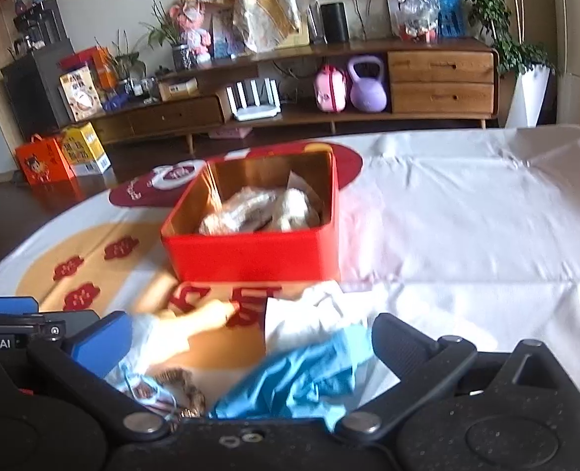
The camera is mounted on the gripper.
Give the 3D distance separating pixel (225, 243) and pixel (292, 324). 11 cm
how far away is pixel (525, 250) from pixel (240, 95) 178 cm
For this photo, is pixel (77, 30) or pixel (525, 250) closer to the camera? Pixel (525, 250)
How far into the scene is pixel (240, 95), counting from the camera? 188 cm
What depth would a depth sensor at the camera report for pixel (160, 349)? 29 cm
